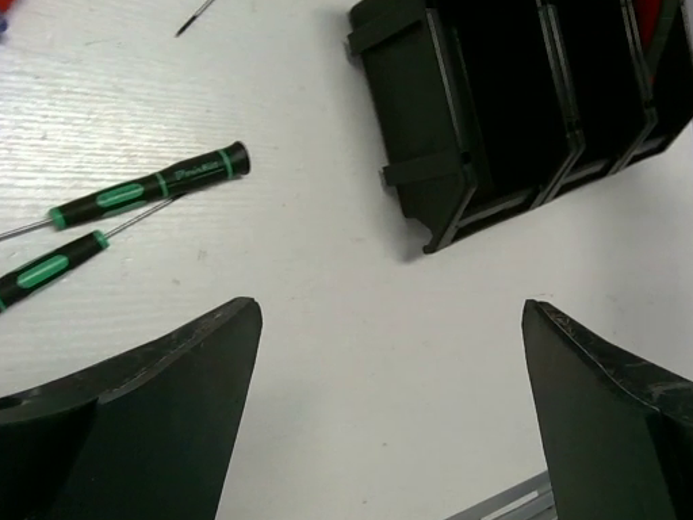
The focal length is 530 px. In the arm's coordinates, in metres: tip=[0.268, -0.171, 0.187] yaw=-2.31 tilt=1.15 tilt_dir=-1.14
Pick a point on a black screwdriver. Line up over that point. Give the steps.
Black screwdriver: at (221, 165)
Where the gripper would land: (182, 312)
Error right in the image ≈ 0.010 m
Error up in the image ≈ 0.078 m
Image right, in the arm's axes = (cos(yaw), sin(yaw)) = (cos(-2.31), sin(-2.31)) = (-0.674, -0.739)
Image up, in the arm's axes = (-sin(yaw), cos(yaw)) = (0.739, -0.674)
Move = error right · image right + error up · image up = 0.010 · (-0.674, -0.739) + 0.078 · (0.739, -0.674) = (0.051, -0.060) m
Goal = tip + move = (0.268, -0.171) + (0.051, -0.060) = (0.319, -0.231) m
Distance to move = √(0.051² + (-0.060)²) = 0.079 m
Lined up already (within 0.02 m)? 0.079 ≥ 0.02, so no
